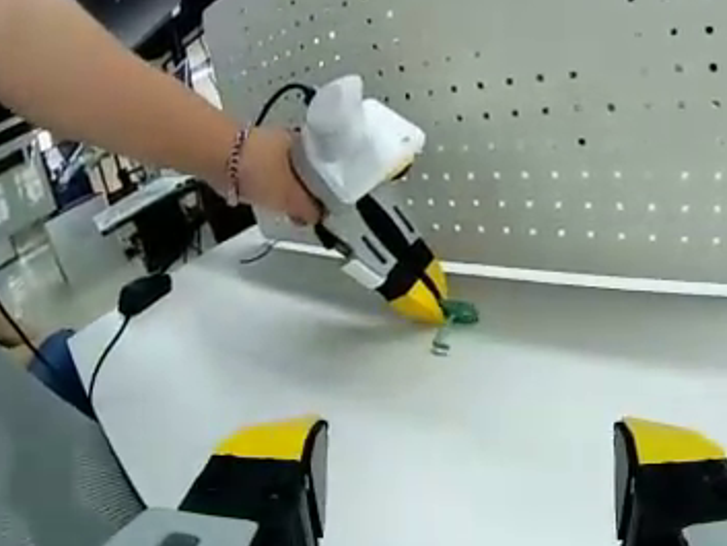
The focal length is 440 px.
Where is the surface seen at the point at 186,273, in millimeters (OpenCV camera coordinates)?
(-297, 7, 685)

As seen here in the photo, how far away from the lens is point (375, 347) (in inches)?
14.30

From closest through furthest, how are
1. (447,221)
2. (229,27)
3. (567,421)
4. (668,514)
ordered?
(668,514) < (567,421) < (447,221) < (229,27)

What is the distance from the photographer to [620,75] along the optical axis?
0.774 feet

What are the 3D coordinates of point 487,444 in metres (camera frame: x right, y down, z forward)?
(0.068, 0.103, 0.238)

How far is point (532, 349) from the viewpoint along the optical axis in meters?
0.30

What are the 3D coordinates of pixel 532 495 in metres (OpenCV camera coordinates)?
(0.080, 0.120, 0.195)

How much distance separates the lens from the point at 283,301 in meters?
0.49

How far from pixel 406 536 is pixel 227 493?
160 mm

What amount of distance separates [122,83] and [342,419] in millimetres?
277

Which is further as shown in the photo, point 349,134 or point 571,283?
point 571,283

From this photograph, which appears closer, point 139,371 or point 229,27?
point 139,371

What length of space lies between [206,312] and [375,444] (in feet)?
1.09

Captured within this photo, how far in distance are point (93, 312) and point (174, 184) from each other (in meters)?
2.79

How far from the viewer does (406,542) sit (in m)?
0.20

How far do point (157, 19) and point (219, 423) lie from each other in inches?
29.01

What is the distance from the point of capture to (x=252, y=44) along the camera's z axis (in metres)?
0.48

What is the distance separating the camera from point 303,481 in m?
0.09

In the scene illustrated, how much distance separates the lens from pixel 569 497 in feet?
0.61

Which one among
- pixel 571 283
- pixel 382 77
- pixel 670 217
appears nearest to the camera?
pixel 670 217

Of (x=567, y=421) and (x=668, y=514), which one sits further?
(x=567, y=421)

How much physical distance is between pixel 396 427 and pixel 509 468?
0.270ft

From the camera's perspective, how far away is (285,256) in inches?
24.14
